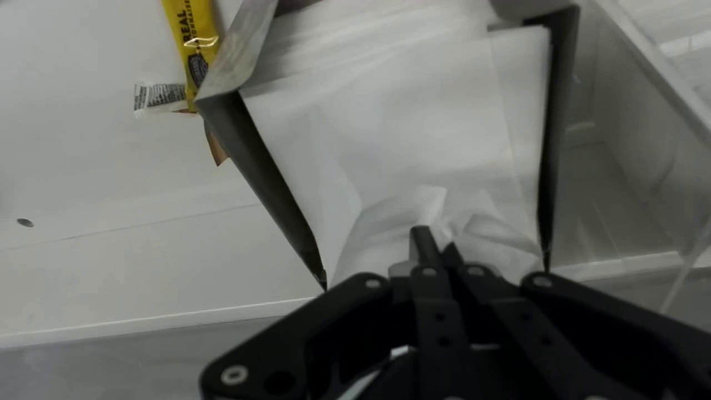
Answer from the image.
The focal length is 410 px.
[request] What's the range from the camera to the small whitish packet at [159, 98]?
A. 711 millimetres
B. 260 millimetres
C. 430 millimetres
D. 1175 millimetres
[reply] B
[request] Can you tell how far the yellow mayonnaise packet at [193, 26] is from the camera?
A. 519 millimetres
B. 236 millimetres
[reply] B
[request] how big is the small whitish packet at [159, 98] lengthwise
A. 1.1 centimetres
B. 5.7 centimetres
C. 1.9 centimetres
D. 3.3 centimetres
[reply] D
